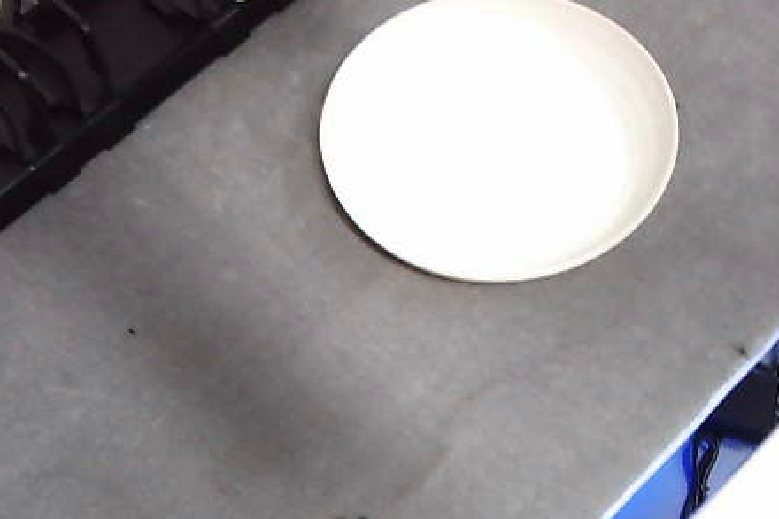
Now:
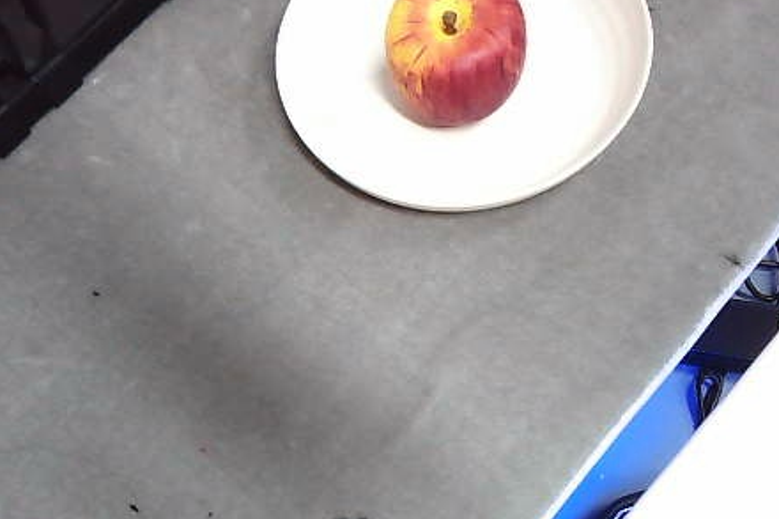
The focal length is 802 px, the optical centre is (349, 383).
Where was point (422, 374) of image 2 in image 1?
[437, 435]
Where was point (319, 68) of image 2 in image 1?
[360, 135]
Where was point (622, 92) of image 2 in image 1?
[645, 183]
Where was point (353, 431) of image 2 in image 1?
[368, 484]
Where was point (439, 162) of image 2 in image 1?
[468, 233]
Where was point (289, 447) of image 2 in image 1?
[305, 494]
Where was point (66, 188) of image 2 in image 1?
[111, 228]
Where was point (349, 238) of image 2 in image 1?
[377, 298]
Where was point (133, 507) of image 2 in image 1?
out of view
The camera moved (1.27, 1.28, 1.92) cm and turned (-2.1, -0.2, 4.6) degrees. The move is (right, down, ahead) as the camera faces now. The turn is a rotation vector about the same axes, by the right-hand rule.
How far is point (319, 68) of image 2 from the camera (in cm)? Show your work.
Same point in image 1: (360, 135)
Lens distortion: small
Without the rotation = (360, 135) rotated by (2.1, 0.2, -4.6) degrees = (342, 102)
Parallax in y = 102 - 68 = 34 px
Pixels from centre = 102 - 383 = -281 px
Depth = (focal length × move down - pixels from centre × move ahead) / parallax = (802 × 1.28 - (-281) × 1.92) / 34 = (1026.56 - (-539.52)) / 34 = 1566.08 / 34 = 46.1 cm
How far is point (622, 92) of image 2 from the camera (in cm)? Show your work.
Same point in image 1: (645, 183)
Lens distortion: small
Without the rotation = (645, 183) rotated by (2.1, 0.2, -4.6) degrees = (633, 128)
Parallax in y = 128 - 92 = 36 px
Pixels from centre = 128 - 383 = -255 px
Depth = (focal length × move down - pixels from centre × move ahead) / parallax = (802 × 1.28 - (-255) × 1.92) / 36 = (1026.56 - (-489.6)) / 36 = 1516.16 / 36 = 42.1 cm
